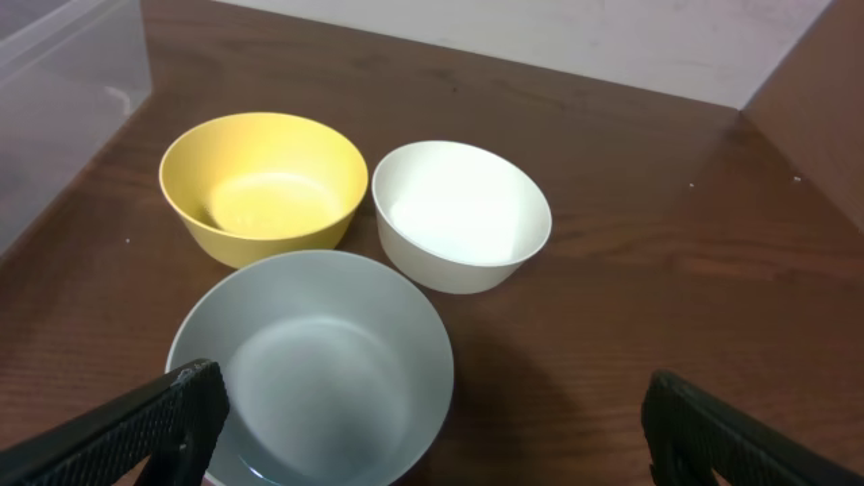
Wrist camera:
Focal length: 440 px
- L/R of the grey bowl at (317, 365) w.r.t. gripper: Left.
- TCP approach distance the grey bowl at (317, 365): 11 centimetres.
- Euclidean distance to the white bowl at (462, 213) from fingertips: 25 centimetres.
- the yellow bowl at (263, 182) lateral offset from the fingertips: Left by 12 centimetres.
